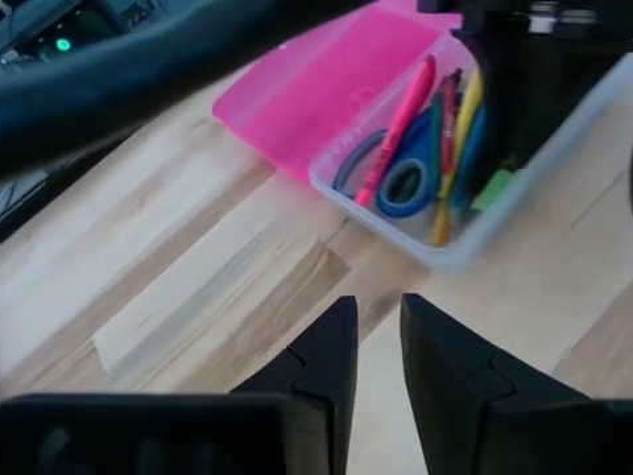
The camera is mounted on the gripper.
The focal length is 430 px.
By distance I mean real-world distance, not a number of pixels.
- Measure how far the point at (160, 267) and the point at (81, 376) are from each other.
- roughly 10.1 centimetres
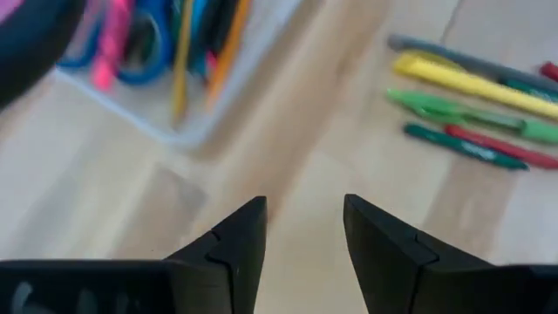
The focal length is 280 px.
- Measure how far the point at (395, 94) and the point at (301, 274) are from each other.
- roughly 13.7 centimetres
